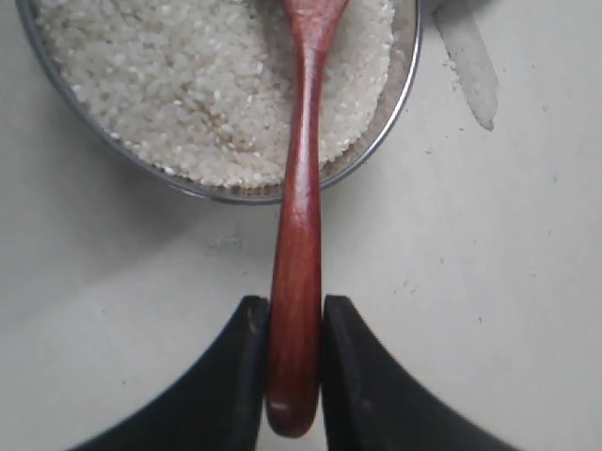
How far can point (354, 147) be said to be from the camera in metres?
0.178

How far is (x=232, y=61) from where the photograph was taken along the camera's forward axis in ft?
0.505

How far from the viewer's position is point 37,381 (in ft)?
0.614

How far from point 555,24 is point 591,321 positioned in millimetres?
227

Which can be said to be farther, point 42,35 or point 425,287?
point 425,287

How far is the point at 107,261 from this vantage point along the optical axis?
19.6 cm

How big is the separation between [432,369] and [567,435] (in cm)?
16.6

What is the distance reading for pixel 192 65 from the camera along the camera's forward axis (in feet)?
0.481

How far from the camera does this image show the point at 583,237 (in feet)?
1.162

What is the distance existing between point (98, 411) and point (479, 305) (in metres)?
0.231

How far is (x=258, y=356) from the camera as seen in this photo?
88 millimetres

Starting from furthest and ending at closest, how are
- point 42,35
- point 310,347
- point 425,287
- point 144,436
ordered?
point 425,287 → point 42,35 → point 310,347 → point 144,436

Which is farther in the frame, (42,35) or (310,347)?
(42,35)

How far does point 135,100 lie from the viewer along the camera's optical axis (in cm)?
14.2

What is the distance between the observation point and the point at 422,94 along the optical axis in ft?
0.885

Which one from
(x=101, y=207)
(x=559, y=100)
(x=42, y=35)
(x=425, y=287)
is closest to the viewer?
(x=42, y=35)

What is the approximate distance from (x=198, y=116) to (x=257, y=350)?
0.089 meters

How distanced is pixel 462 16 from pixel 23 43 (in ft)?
0.759

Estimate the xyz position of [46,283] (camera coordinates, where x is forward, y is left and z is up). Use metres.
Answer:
(0.186, 0.101, -0.031)

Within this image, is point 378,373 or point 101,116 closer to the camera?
point 378,373

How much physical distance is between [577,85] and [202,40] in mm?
300

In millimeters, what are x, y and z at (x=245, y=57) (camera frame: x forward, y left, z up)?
(157, 18, 50)

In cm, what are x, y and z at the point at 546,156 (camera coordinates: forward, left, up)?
(32.6, -17.2, 3.5)
